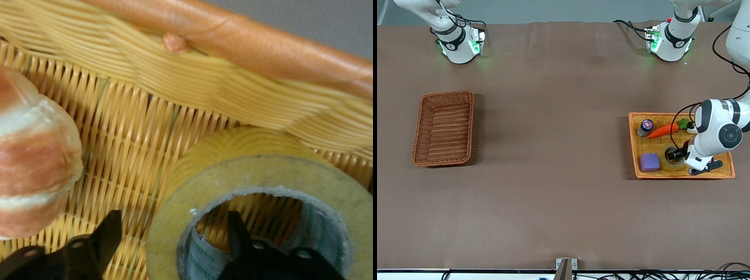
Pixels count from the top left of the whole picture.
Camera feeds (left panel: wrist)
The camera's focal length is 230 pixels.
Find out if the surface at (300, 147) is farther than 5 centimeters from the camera Yes.
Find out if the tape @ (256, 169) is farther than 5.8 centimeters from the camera Yes.
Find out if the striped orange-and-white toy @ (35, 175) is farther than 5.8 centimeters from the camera Yes.
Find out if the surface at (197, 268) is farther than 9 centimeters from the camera Yes.
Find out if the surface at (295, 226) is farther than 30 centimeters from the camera No.
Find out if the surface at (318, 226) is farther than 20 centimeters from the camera No.
